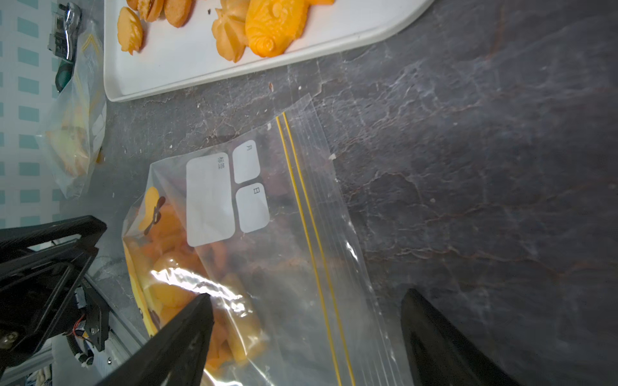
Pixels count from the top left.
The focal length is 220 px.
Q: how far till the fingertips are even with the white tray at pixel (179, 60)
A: Estimated 0.174 m.
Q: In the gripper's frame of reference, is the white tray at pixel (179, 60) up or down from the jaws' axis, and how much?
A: 0.096 m up in the tool frame.
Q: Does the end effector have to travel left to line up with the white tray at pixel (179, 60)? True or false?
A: True
